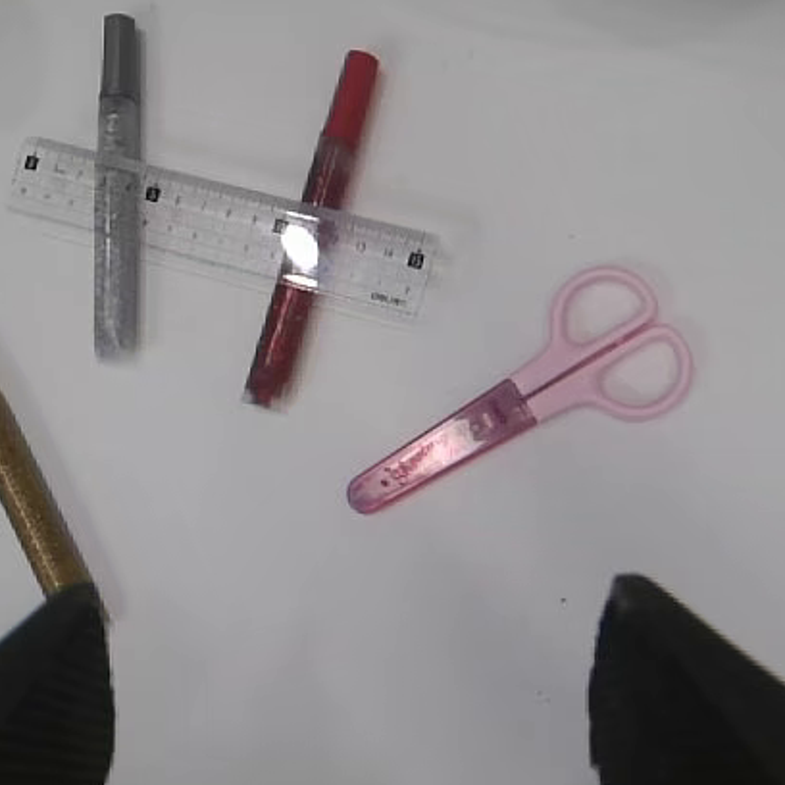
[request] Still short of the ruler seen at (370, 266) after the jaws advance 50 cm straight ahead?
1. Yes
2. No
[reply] 2. No
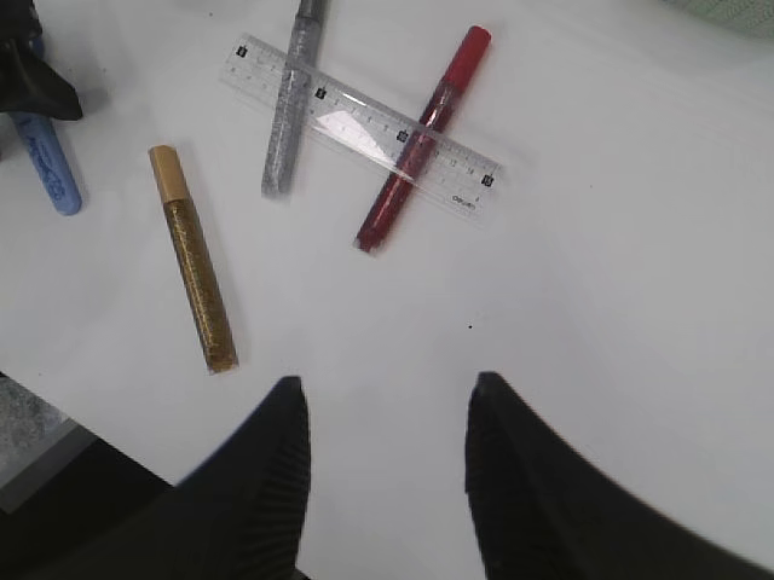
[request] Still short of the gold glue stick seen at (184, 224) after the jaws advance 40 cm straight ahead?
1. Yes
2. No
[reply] 2. No
